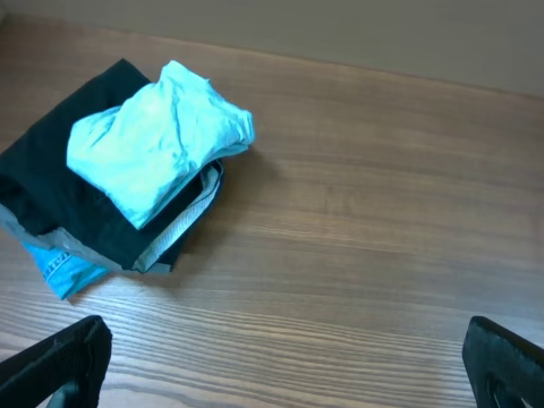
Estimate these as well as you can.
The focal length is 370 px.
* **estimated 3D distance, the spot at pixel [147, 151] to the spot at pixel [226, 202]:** 7.1 in
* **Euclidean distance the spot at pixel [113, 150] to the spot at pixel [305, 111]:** 14.1 in
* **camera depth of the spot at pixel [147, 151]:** 17.1 in
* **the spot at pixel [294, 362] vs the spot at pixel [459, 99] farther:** the spot at pixel [459, 99]
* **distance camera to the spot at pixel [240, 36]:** 27.4 in
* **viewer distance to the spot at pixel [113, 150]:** 17.2 in
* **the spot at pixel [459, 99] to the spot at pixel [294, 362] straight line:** 23.3 in
